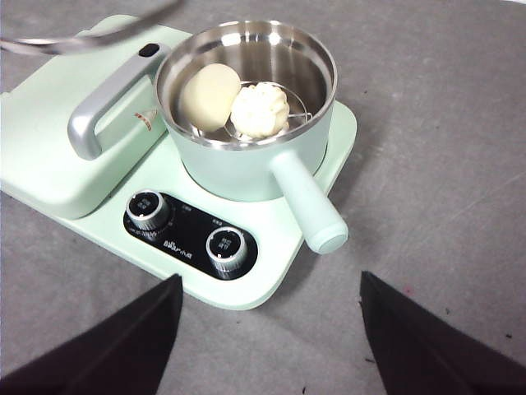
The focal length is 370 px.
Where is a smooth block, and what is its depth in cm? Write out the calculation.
Location: (209, 96)
Opposite edges: (189, 120), (236, 73)
Apparent size = √((236 − 189)² + (120 − 73)²) = 66 px
True size ≈ 6.4 cm
Depth = focal length × true size / apparent size = 370 × 6.4 / 66 = 35.9 cm
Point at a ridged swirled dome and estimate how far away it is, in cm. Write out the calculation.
Location: (260, 109)
Opposite edges: (231, 111), (289, 111)
Apparent size = 289 − 231 = 58 px
True size ≈ 5.4 cm
Depth = focal length × true size / apparent size = 370 × 5.4 / 58 = 34.4 cm
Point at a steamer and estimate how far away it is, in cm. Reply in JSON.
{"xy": [247, 160], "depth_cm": 29.5}
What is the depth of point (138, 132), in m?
0.365
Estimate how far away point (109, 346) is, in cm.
7.9
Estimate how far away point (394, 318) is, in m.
0.092
